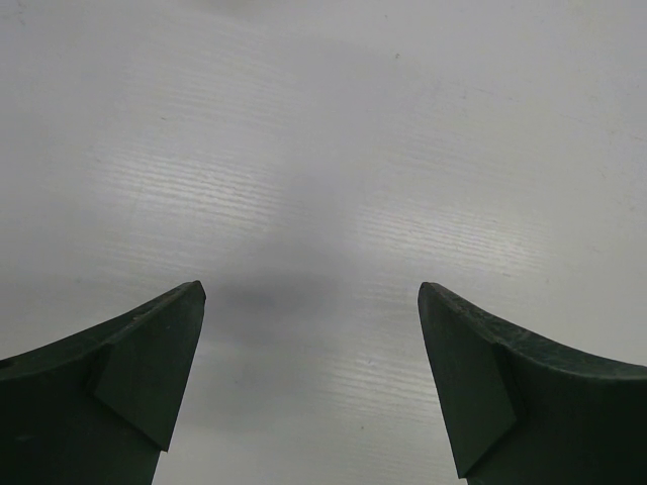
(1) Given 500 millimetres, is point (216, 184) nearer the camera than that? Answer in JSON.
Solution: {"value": true}
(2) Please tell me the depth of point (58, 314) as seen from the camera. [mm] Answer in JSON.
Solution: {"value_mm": 193}
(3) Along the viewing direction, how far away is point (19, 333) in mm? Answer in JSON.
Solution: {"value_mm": 190}
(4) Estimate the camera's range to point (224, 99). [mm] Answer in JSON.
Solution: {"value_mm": 205}
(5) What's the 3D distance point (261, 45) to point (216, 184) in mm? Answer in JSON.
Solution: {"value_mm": 77}
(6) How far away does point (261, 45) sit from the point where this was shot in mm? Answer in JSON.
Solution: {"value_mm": 208}
